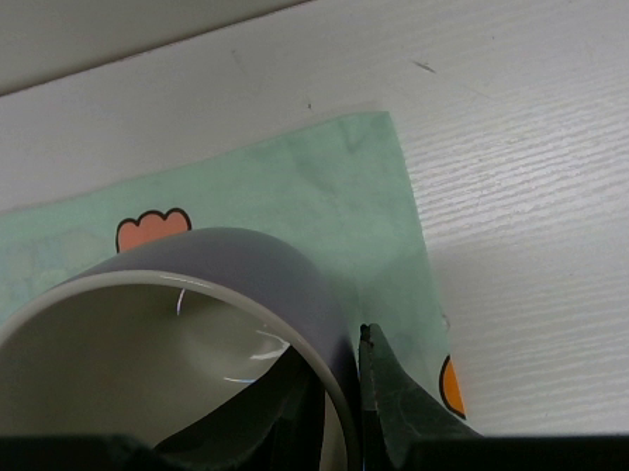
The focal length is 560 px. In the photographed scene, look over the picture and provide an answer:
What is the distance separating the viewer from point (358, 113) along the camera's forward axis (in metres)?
0.210

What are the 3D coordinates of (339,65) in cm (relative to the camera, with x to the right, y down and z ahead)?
(1.0, -6.4, 21.3)

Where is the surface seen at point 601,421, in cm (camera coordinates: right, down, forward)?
(10.4, 6.8, 19.0)

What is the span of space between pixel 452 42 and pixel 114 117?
0.135 m

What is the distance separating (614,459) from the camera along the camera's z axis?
30 millimetres

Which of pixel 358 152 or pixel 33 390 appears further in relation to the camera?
pixel 358 152

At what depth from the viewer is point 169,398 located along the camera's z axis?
0.165m

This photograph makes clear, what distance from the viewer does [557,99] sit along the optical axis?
197 millimetres

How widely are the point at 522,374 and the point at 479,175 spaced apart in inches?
2.96

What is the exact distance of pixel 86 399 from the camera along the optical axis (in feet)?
0.469

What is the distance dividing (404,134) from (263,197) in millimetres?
58

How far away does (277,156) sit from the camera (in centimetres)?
21.6

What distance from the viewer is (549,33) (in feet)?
0.649

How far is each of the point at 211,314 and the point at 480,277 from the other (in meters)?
0.097

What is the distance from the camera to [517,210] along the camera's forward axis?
0.198 metres

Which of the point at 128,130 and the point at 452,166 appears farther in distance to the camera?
the point at 128,130

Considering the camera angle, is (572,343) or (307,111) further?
(307,111)
